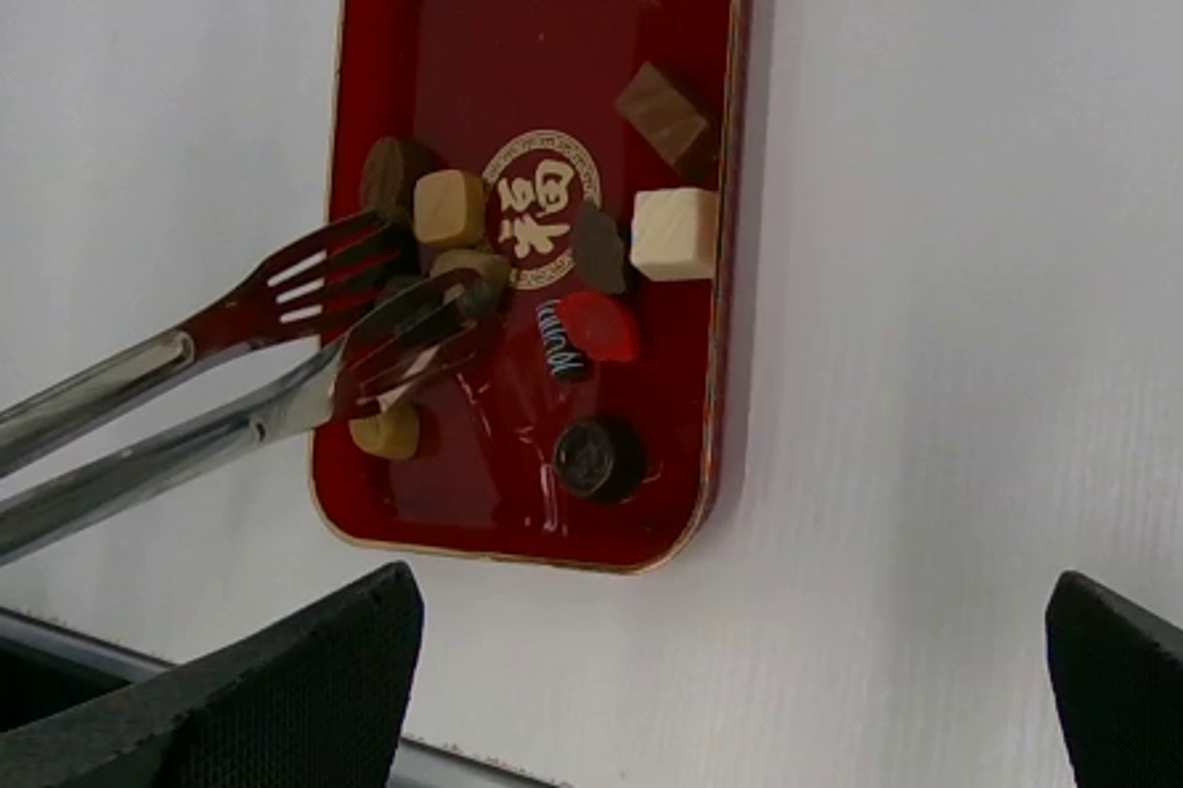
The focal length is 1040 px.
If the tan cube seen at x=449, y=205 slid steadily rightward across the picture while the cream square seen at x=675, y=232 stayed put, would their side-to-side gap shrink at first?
Yes.
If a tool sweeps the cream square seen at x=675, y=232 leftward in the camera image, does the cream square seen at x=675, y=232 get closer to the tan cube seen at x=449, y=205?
Yes.
